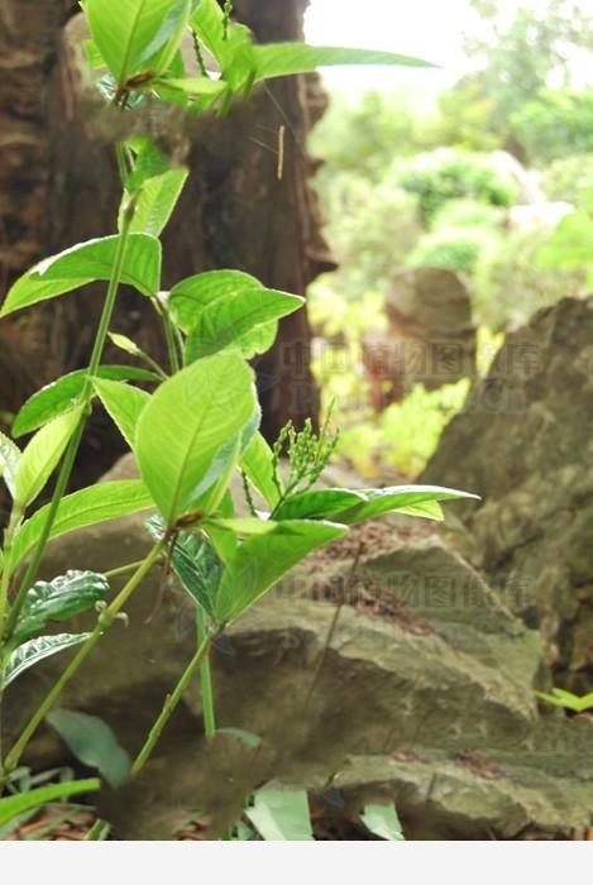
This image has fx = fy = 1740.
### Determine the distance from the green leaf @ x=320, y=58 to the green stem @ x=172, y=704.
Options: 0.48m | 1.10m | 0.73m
0.48m

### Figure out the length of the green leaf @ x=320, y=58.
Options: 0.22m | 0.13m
0.13m

